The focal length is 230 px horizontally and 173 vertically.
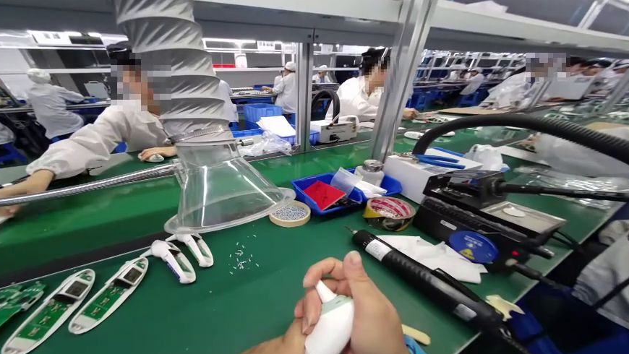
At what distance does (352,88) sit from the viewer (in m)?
1.36

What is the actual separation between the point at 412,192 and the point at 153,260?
21.21 inches

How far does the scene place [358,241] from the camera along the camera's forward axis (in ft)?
1.30

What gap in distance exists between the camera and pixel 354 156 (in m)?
1.23

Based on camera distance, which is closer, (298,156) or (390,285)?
(390,285)

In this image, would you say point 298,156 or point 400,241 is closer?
point 400,241

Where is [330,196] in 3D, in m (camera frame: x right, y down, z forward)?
(0.031, 0.053, 0.475)

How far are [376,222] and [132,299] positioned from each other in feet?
1.36

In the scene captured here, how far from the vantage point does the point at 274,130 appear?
102.2cm

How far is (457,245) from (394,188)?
0.20 metres

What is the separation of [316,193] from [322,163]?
1.961 ft

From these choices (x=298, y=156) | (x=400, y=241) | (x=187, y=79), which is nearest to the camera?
(x=187, y=79)

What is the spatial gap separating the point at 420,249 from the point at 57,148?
0.93 metres

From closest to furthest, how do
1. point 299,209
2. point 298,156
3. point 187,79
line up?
point 187,79 < point 299,209 < point 298,156

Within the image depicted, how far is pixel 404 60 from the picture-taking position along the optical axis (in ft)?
1.50

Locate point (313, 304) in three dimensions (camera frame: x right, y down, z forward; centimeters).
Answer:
(-0.2, 14.4, 19.2)

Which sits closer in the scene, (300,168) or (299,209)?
(299,209)

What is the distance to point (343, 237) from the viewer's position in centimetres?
42.2

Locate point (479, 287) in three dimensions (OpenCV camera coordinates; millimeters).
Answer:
(227, 206, 353)

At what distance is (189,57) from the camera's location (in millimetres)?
215

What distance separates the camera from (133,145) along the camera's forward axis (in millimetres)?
819

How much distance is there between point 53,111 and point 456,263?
3.76 metres

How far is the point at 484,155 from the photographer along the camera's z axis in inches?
24.08
